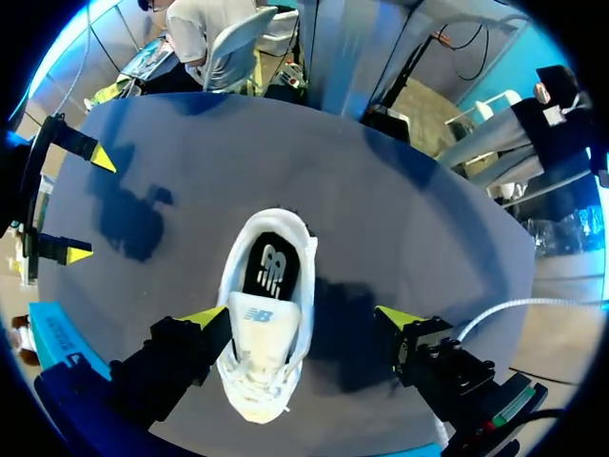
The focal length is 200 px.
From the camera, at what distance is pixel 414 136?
1.210 m

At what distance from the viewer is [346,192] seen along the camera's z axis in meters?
0.291

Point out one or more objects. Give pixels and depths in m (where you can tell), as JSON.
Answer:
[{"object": "black insole", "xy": [271, 269]}, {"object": "shoe", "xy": [259, 329], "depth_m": 0.166}]

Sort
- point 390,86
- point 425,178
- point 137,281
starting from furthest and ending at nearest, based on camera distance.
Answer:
point 390,86, point 425,178, point 137,281

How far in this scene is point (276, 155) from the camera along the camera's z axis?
0.295m

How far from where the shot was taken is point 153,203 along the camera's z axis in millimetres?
272

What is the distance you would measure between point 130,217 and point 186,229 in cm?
13.8

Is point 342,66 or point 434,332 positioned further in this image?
point 342,66

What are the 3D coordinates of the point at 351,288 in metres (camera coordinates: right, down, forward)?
(0.068, 0.077, 0.269)

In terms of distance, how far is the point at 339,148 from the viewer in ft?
0.996

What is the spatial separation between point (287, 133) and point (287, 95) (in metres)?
0.724

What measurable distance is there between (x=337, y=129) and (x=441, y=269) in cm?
30.0

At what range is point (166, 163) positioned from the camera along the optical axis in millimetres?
285

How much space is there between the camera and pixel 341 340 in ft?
0.837

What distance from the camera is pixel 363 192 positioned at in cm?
29.3

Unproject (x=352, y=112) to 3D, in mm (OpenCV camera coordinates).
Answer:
(183, -445, 634)

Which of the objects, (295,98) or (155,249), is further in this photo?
(295,98)

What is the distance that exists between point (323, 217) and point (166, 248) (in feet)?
0.810
